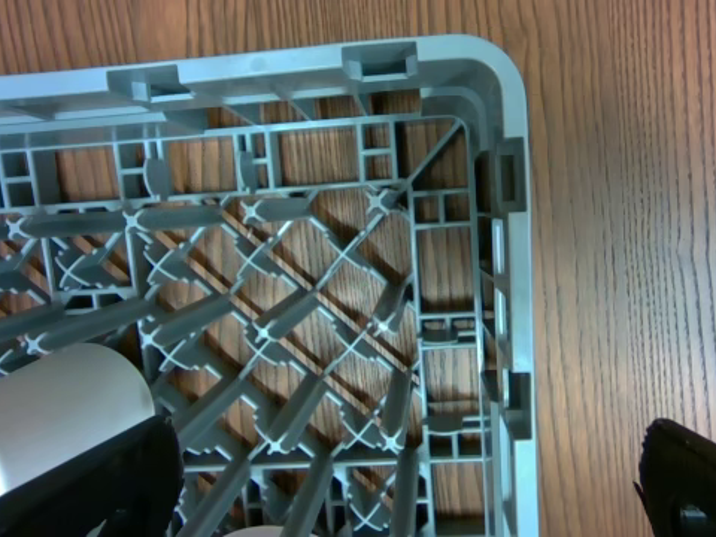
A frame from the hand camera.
> Sideways adjustment for the grey dish rack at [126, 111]?
Left by 13.7 cm
> Would the hand remain short of the grey dish rack following a 40 cm forward move along its axis? (Y/N)
N
